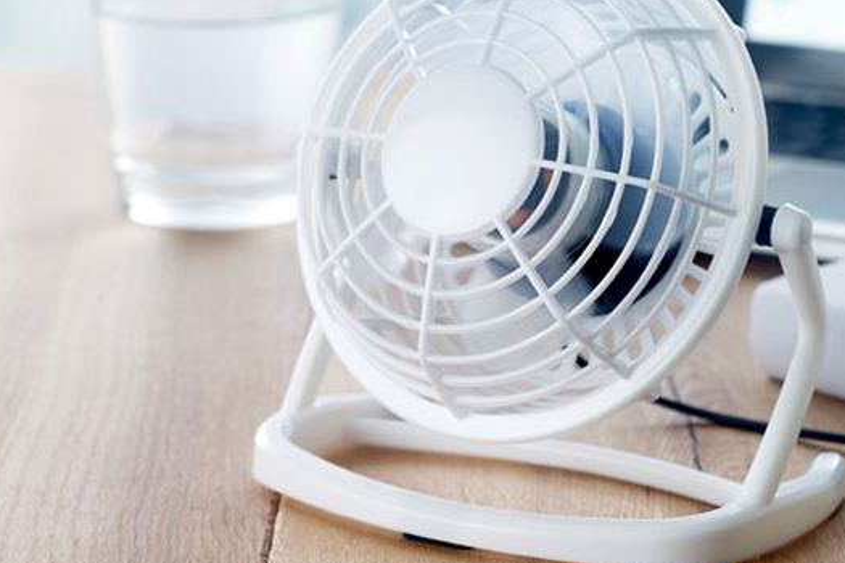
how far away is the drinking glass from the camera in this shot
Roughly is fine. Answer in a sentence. The range from the camera to the drinking glass is 76 centimetres.
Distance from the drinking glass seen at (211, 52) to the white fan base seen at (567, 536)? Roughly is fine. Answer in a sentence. The 3D distance between the white fan base seen at (567, 536) and the drinking glass seen at (211, 52) comes to 28 centimetres.
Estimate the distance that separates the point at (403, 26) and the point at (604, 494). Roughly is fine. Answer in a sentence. The point at (403, 26) and the point at (604, 494) are 12 centimetres apart.
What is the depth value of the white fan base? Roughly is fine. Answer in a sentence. The white fan base is at a depth of 54 centimetres.
